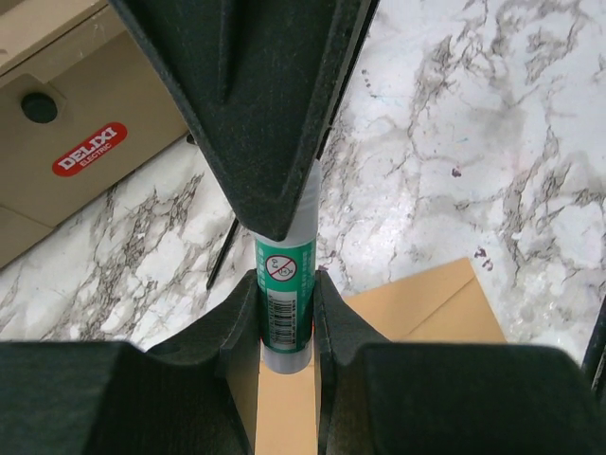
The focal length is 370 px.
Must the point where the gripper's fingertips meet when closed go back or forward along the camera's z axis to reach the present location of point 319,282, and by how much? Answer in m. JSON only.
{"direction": "back", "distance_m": 0.023}

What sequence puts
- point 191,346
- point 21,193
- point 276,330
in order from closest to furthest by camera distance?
point 191,346
point 276,330
point 21,193

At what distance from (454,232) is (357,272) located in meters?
0.092

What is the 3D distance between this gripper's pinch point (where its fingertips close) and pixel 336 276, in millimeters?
187

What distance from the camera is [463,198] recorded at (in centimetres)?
33.4

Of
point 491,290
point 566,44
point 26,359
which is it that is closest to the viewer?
point 26,359

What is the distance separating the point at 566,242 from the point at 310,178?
29.9cm

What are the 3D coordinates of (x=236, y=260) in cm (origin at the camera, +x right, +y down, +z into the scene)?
(-6.7, 2.7, 35.7)

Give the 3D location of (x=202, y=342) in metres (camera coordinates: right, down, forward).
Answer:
(-0.022, 0.023, 0.078)

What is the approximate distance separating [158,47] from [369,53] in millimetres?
388

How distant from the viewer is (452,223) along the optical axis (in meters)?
0.328

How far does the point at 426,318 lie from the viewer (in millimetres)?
302

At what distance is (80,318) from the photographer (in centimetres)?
36.8

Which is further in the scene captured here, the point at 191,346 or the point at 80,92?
the point at 80,92

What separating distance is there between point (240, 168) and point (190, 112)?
0.017 m

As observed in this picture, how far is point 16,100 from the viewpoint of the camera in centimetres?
28.1

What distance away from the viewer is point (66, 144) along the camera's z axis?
0.336 metres

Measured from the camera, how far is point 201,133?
0.088 m

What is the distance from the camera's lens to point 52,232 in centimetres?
41.3

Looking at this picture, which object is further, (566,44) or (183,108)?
(566,44)

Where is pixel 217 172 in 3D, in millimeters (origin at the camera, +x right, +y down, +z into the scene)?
(-22, -15, 93)

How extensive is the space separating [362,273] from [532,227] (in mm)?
150

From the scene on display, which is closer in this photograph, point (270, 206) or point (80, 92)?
point (270, 206)

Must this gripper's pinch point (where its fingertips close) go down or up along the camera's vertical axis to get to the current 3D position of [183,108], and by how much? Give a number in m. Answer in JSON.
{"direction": "up", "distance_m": 0.048}

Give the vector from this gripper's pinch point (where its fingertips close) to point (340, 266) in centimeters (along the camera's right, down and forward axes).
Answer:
(3.7, 1.2, 18.5)

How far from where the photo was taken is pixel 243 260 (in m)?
0.355

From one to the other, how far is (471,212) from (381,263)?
92 millimetres
